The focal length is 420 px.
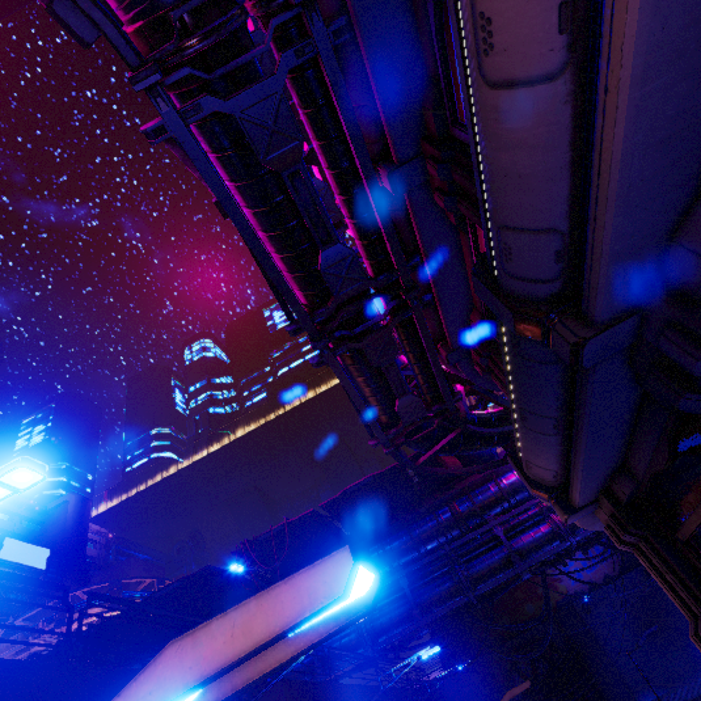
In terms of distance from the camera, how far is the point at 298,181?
6746 mm

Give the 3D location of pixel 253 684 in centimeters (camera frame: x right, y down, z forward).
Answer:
(-34, 119, 146)

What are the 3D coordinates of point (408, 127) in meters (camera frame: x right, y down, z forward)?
(0.96, -3.58, 6.88)

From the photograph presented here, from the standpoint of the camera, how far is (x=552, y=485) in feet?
25.5

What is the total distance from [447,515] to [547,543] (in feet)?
15.1

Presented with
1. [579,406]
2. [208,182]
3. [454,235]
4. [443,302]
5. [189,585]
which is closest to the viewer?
[579,406]

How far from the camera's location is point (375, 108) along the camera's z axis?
701 cm

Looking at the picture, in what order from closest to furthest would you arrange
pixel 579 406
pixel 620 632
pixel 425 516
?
1. pixel 579 406
2. pixel 425 516
3. pixel 620 632

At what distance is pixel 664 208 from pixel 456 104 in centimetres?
423

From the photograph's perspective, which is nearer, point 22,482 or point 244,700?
point 22,482

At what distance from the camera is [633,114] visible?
2.51 m

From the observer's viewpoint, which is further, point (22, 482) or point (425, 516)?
point (425, 516)

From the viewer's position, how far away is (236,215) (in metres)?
6.63

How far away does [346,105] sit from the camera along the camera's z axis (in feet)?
20.1

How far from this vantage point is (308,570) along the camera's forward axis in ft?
4.44

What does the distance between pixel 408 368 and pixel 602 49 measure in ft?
43.8

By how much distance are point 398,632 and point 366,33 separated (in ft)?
67.2

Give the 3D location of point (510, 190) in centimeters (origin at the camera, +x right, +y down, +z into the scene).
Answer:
(136, -135, 354)

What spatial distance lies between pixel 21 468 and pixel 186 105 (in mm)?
4629

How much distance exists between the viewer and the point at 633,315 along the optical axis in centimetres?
382

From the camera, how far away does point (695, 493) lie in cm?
530

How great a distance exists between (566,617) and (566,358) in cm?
2919

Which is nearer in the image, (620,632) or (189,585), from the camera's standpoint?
(189,585)
